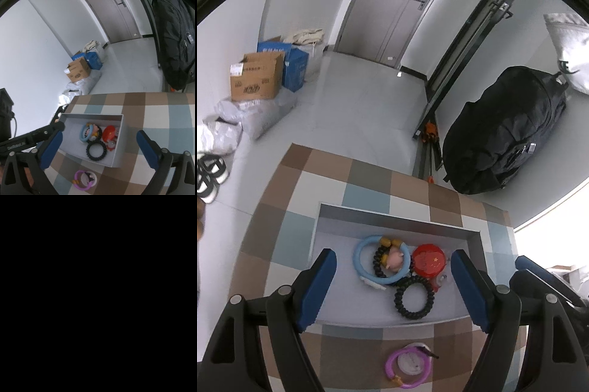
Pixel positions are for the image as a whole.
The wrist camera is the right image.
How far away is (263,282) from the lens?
135 millimetres

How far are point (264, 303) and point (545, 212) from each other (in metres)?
0.531

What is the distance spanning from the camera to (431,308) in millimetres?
187

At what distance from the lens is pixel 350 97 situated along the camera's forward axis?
1.147 meters

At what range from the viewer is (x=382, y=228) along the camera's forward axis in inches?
7.31

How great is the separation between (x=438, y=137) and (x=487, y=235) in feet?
3.032

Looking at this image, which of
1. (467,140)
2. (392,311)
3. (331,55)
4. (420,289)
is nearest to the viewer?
(392,311)

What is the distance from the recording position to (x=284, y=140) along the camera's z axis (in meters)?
0.750

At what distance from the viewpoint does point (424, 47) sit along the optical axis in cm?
164.2

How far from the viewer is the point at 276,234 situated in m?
0.168

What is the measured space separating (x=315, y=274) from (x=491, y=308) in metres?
0.083

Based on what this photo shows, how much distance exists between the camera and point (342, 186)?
23.6 centimetres

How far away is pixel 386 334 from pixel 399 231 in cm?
11.3

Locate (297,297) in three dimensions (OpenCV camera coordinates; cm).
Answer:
(-4.1, 4.3, 6.3)

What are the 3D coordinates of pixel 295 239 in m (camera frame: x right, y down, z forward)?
(-0.104, 0.046, 0.174)

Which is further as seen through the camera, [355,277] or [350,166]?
[350,166]

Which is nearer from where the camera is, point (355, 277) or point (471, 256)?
point (355, 277)
